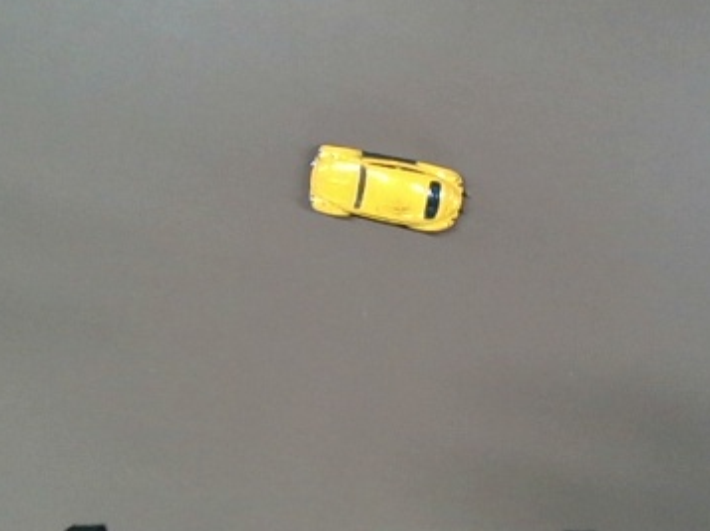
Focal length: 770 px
1. Please report the distance between the lens and the car. Report lengths in centimetres. Just the number.
52.9
2. Would a 3.2 centimeters slot accommodate the car widthwise?
No
3. Need the car's length. Report lengths in centimetres. Just the number.
10.8
